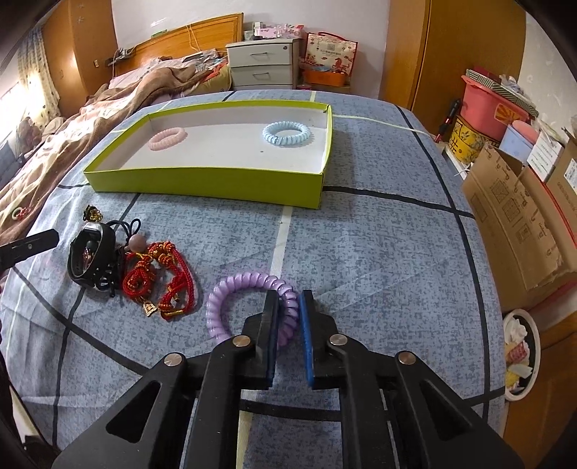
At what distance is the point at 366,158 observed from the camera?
20.6 cm

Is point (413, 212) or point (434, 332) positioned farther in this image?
point (413, 212)

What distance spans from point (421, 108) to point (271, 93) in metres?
0.831

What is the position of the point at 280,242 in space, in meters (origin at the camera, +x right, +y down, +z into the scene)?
(-0.005, 0.000, 0.149)

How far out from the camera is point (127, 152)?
0.236 m

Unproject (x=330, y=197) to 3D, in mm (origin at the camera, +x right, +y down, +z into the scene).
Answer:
(35, -35, 172)

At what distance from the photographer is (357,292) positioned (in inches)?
4.96

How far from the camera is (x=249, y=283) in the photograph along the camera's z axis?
0.424ft

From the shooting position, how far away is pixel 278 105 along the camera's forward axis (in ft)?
0.767

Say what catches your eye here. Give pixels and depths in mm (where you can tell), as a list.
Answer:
- blue patterned cloth (379, 260): 137 mm
- purple spiral tie (238, 299)
- shallow green box (202, 186): 163 mm

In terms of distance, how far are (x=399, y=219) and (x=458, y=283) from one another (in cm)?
6.9

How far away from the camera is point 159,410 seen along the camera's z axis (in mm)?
41

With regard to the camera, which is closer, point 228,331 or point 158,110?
point 228,331

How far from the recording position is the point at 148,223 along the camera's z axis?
160 mm

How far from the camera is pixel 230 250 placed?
0.476 feet

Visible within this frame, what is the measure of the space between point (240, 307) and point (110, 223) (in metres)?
0.148

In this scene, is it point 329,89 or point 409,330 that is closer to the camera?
point 409,330

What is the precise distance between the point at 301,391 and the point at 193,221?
13.8 cm
